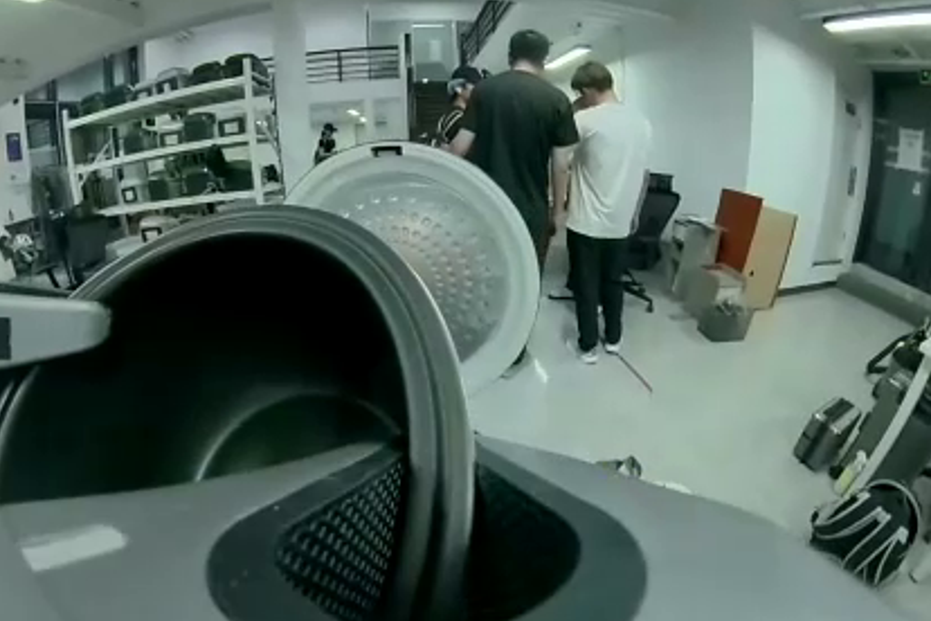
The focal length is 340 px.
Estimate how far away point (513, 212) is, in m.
0.281
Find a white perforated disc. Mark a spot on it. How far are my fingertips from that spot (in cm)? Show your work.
Where the fingertips would meet: pixel (418, 431), depth ≈ 10.7 cm
White perforated disc: pixel (453, 239), depth ≈ 30.5 cm
Forward = object depth − fingertip depth = 30.5 − 10.7 = 19.8 cm
Right of the fingertips ≈ 1.9 cm
Down from the fingertips ≈ -8.2 cm
Distance = √(forward² + right² + down²) = √(19.8² + 1.9² + (-8.2)²) = 21.5 cm
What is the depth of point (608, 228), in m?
1.706
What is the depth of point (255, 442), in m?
0.157
